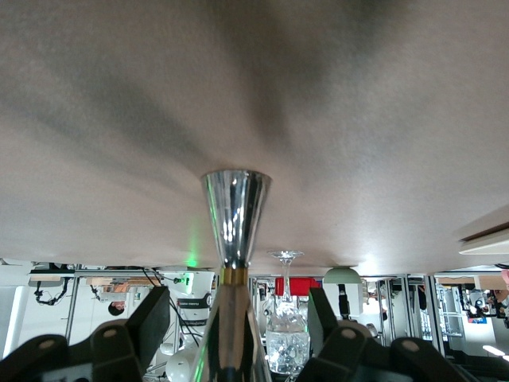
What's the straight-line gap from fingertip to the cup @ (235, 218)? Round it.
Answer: 5 cm.
